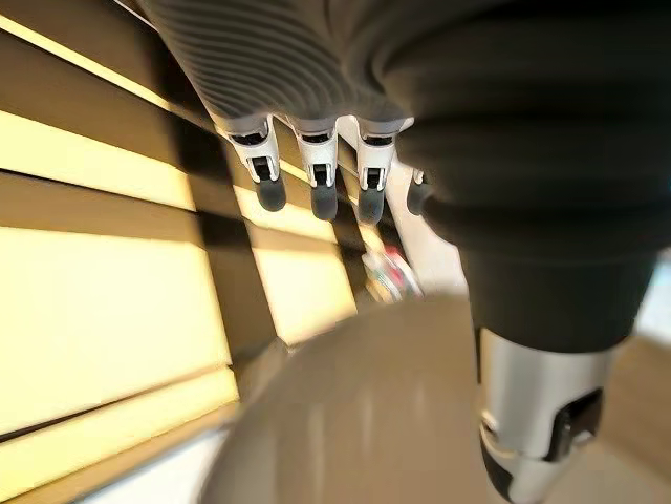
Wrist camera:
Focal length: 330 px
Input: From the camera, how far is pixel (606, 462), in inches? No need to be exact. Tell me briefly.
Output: The distance from the camera to pixel (606, 462) is 5 in.
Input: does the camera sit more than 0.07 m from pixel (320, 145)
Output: yep
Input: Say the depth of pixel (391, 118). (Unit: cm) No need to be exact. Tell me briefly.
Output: From the lens, pixel (391, 118) is about 13 cm away.
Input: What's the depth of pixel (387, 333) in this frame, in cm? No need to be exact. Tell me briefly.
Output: Along the camera's viewing axis, pixel (387, 333) is 19 cm out.
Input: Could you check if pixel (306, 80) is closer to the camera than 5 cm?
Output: nope
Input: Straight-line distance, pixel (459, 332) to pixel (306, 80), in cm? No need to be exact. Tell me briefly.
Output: Pixel (459, 332) and pixel (306, 80) are 15 cm apart.
